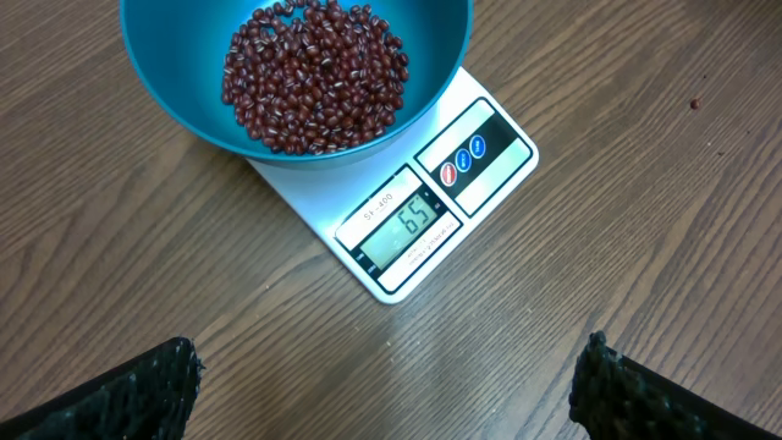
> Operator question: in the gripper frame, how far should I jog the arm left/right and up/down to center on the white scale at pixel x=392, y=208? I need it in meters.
It's 0.001 meters right and 0.034 meters down.
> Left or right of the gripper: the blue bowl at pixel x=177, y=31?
Confirmed: left.
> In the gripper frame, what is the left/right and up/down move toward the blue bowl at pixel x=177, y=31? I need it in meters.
Move 0.116 meters left and 0.071 meters up.
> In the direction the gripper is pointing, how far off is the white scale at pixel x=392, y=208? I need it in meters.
0.164 meters or so.
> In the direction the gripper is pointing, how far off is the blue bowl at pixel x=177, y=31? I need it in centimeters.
16.6 centimeters ahead.
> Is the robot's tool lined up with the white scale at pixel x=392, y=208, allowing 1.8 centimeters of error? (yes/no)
no
